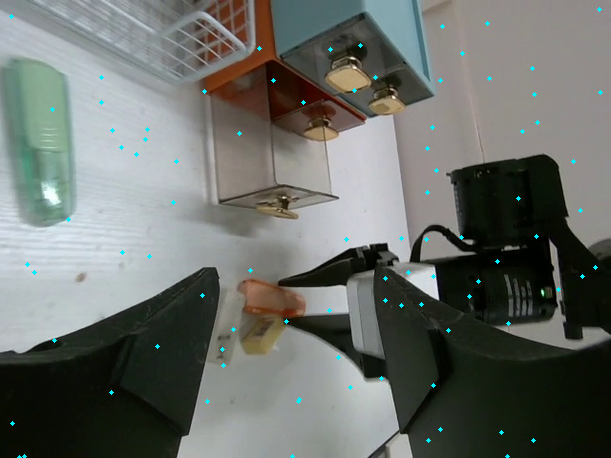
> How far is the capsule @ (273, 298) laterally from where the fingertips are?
left: 2.4 cm
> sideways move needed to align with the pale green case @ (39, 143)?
left: 13.1 cm
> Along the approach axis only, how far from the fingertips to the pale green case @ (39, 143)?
around 7.4 cm
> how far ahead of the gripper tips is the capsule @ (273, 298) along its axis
around 7.9 cm
